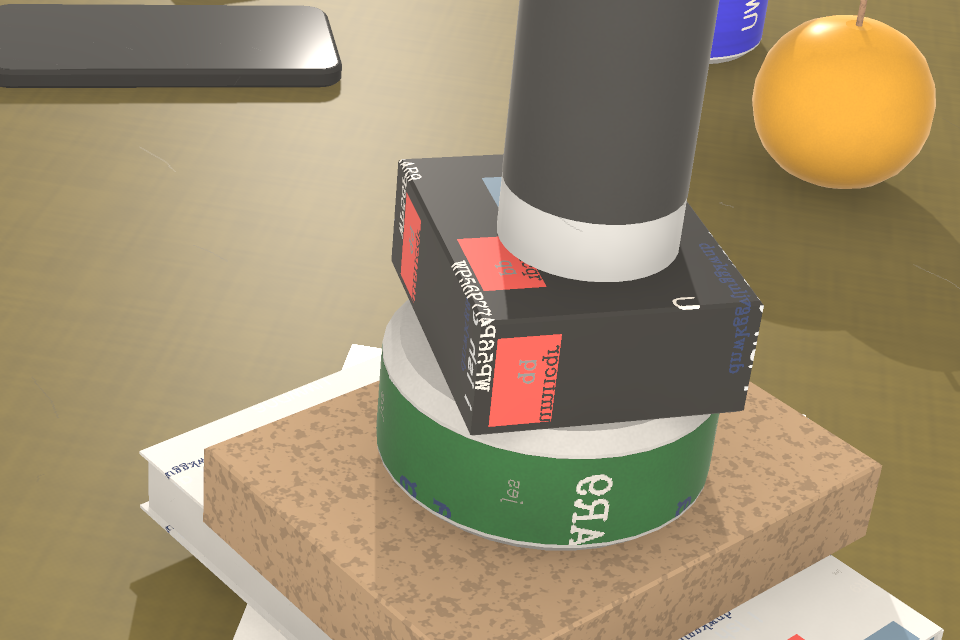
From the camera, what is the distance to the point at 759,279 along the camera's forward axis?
0.684 m

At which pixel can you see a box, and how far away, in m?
(560,327), 0.422 m

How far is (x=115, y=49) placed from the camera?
30.88 inches

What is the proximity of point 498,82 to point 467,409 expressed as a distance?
39.5cm

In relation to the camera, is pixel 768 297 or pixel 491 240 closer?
pixel 491 240

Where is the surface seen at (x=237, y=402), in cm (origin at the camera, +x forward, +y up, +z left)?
(59.1, -2.6, 7.5)

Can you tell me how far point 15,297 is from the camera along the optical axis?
632 millimetres

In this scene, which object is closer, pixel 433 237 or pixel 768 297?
pixel 433 237

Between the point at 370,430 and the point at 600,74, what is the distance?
5.05 inches

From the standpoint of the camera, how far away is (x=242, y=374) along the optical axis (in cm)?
60.5

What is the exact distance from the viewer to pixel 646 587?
448 mm

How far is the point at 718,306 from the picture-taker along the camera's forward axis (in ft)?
1.415

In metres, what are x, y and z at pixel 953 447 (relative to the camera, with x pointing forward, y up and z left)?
(0.604, -0.040, -0.150)

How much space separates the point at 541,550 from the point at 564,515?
0.015 meters

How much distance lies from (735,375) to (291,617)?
0.131m

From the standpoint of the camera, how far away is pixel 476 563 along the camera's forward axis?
1.475 ft

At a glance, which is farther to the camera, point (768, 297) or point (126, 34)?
point (126, 34)

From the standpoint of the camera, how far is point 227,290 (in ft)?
2.123
